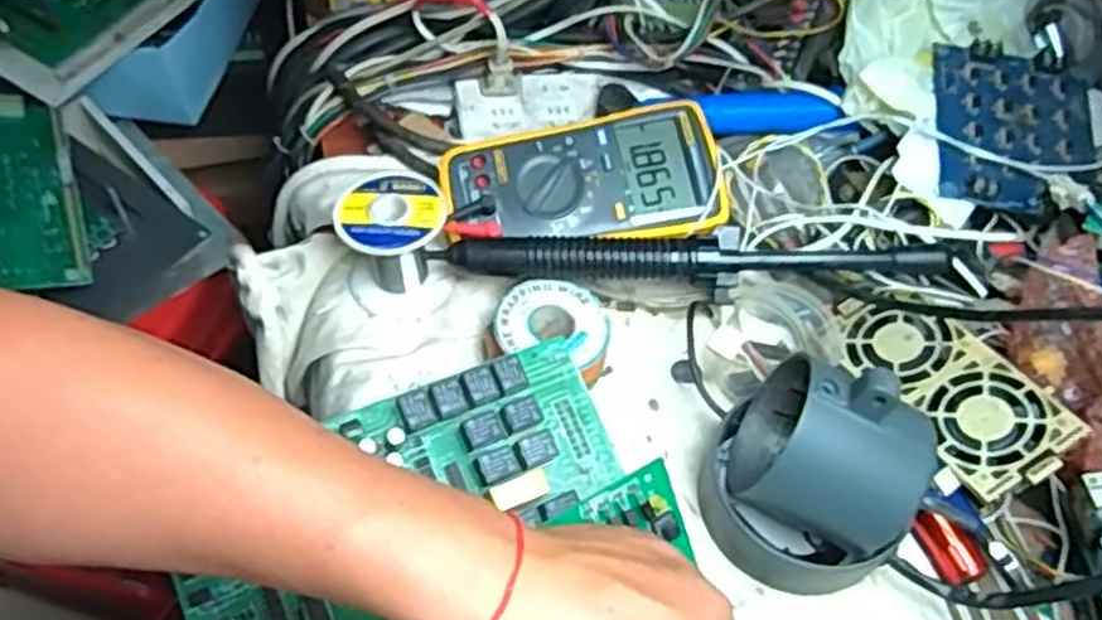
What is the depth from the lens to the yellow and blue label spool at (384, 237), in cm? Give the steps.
Opposite edges: (390, 171), (390, 293)
Real span across the view ~ 7.5 cm
Span in pixels = 293 - 171 = 122 px
Focal length ~ 880 px
Distance from the camera = focal length * real span / span in pixels = 880 * 7.5 / 122 = 54.1 cm
